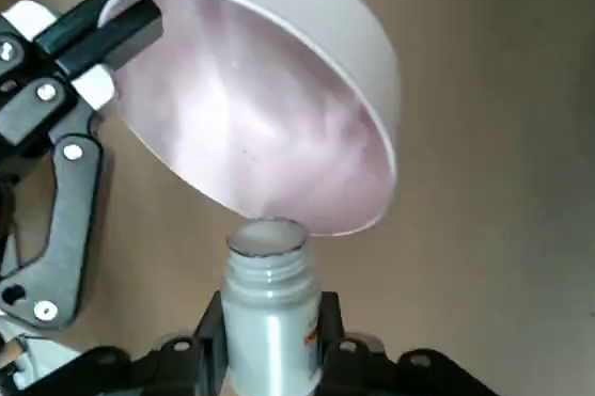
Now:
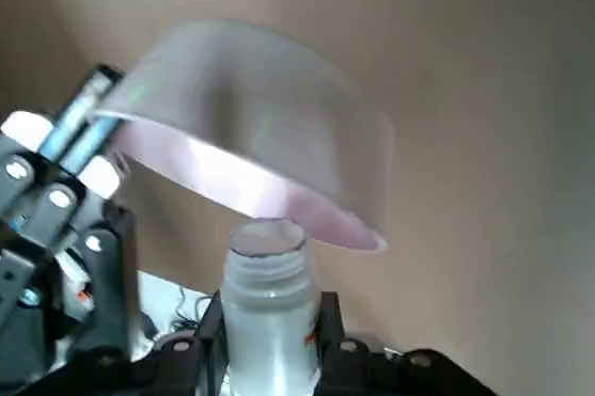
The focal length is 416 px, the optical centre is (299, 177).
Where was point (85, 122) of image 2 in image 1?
[90, 26]
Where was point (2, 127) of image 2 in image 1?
[5, 13]
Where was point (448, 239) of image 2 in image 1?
[406, 313]
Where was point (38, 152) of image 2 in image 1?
[34, 42]
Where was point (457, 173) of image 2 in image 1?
[421, 239]
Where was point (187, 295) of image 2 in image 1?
hidden
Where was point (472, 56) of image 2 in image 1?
[442, 122]
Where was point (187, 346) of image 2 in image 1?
on the gripper
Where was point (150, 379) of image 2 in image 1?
on the gripper
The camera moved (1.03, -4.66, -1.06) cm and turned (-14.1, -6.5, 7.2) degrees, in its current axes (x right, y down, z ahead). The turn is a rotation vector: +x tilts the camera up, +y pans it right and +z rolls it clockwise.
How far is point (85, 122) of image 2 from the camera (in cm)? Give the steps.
Match in image 1: (90, 26)
Lens distortion: small
With the camera's turn undone = (90, 26) rotated by (14.1, 6.5, -7.2) degrees = (101, -63)
Parallax in y = -63 - 122 = -185 px
Pixels from centre = -63 - 177 = -240 px
Depth = (focal length * move down - pixels from centre * move ahead) / parallax = (416 * (-4.66) - (-240) * (-1.06)) / (-185) = (-1938.56 - 254.4) / (-185) = -2192.96 / (-185) = 11.9 cm
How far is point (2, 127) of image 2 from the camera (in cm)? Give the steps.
Match in image 1: (5, 13)
Lens distortion: small
With the camera's turn undone = (5, 13) rotated by (14.1, 6.5, -7.2) degrees = (16, -62)
Parallax in y = -62 - 127 = -189 px
Pixels from centre = -62 - 177 = -239 px
Depth = (focal length * move down - pixels from centre * move ahead) / parallax = (416 * (-4.66) - (-239) * (-1.06)) / (-189) = (-1938.56 - 253.34) / (-189) = -2191.9 / (-189) = 11.6 cm
